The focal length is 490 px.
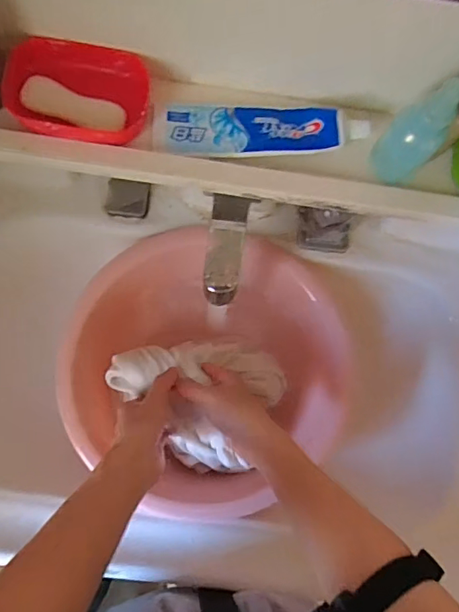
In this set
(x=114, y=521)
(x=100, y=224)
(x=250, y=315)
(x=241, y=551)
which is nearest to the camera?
(x=114, y=521)

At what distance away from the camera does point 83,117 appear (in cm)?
43.3

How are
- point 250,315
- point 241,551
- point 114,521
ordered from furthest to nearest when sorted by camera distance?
1. point 250,315
2. point 241,551
3. point 114,521

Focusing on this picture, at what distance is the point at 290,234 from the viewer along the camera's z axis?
0.577 metres

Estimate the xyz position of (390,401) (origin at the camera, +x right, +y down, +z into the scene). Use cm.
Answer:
(20.2, 12.0, 61.1)

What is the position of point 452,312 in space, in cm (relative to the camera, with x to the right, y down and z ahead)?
(26.6, 0.8, 58.2)

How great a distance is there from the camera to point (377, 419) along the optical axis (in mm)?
613

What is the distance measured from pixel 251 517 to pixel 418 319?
30.6 centimetres

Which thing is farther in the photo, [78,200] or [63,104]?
[78,200]

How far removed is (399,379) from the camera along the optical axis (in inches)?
23.95

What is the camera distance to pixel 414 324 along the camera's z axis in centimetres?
59.7

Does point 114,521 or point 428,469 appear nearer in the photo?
point 114,521

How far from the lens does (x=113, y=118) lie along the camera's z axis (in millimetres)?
431

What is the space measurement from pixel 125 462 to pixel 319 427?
271 millimetres

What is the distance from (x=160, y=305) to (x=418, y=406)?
1.146 feet

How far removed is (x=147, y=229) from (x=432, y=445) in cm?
43.2

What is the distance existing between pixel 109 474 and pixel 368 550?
21.2 centimetres

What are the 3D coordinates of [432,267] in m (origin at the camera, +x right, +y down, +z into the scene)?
(0.242, -0.045, 0.579)

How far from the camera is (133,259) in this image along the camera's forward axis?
1.945ft

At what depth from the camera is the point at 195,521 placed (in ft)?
1.803

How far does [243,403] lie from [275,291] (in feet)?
0.658

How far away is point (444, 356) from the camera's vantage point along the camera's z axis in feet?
1.936

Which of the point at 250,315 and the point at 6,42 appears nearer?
the point at 6,42
